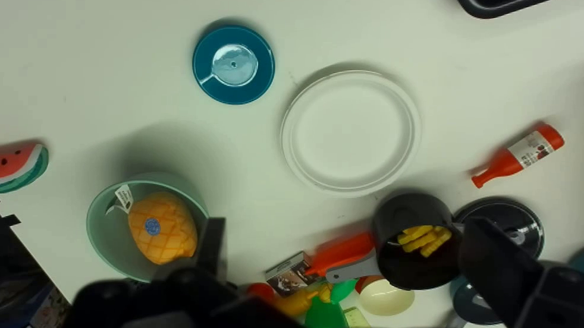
1. Would you mind estimating how wide the white plate at (349,133) is? Tell me briefly.
0.174 m or so.
2. The box at (286,278) or the white plate at (349,133): which one is nearer the camera? Tell me briefly.
the white plate
